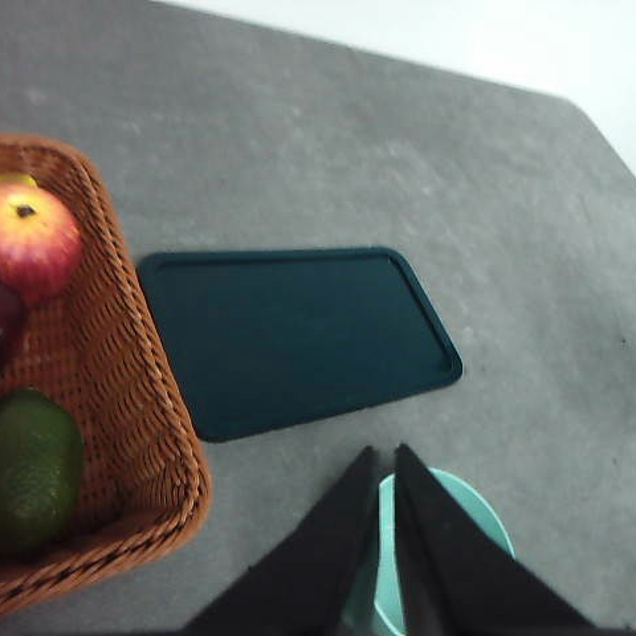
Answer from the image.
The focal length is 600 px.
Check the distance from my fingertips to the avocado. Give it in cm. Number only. 25.1
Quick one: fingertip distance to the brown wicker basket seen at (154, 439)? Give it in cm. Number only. 26.1
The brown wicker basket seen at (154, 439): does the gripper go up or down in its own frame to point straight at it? down
